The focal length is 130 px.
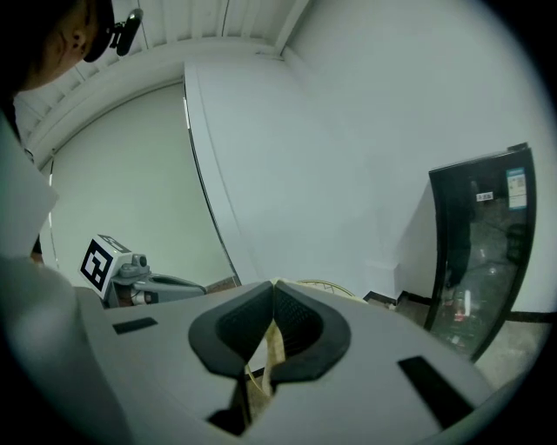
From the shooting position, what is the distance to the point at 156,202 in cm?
66.9

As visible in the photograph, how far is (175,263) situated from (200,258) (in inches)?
6.73

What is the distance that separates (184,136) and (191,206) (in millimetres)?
544

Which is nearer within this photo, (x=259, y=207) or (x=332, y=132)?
(x=259, y=207)

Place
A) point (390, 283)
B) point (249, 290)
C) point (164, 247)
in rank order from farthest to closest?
point (390, 283)
point (164, 247)
point (249, 290)

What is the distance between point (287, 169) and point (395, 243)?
954 mm

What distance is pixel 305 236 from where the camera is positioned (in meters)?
0.794

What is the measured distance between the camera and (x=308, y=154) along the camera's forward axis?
851 millimetres

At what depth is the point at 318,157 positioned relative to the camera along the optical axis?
0.881m

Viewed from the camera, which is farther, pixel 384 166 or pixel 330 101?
pixel 330 101

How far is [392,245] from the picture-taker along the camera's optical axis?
79.1 cm

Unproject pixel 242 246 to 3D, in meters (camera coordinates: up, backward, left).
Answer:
(-0.141, -0.656, 0.173)

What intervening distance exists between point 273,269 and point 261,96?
120.1 centimetres

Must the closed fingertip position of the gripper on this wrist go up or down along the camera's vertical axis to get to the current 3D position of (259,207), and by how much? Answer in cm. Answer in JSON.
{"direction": "up", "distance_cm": 11.8}

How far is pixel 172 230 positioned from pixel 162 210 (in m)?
0.148

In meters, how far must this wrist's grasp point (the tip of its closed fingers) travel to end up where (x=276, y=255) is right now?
0.631

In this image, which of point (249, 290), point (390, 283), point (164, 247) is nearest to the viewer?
point (249, 290)

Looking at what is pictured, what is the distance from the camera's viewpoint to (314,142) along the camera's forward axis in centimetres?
88.1

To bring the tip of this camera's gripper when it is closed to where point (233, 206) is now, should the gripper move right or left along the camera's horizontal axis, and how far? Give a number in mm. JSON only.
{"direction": "left", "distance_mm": 212}

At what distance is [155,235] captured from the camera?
2.143ft

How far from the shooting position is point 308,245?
2.612 ft

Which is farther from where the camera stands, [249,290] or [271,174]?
[271,174]

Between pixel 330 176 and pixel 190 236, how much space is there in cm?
104.2

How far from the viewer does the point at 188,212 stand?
74.2 centimetres

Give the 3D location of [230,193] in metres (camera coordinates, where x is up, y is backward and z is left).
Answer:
(0.134, -0.656, 0.239)

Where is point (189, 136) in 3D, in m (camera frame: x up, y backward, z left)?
(0.610, -0.765, 0.636)

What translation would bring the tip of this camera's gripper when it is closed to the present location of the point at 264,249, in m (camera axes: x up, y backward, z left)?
(-0.109, -0.592, 0.058)
